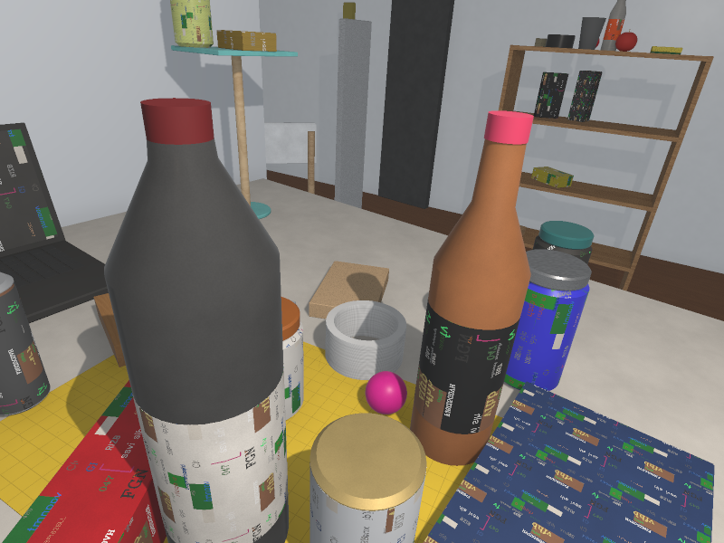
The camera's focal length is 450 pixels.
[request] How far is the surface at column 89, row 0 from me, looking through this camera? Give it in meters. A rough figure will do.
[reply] 0.76 metres
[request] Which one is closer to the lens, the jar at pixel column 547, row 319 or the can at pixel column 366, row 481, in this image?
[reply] the can
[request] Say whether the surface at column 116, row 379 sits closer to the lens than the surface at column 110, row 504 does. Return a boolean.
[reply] false
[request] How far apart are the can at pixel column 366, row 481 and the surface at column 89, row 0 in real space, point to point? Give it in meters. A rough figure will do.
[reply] 0.90 metres
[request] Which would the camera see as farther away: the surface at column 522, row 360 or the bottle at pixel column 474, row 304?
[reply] the surface at column 522, row 360
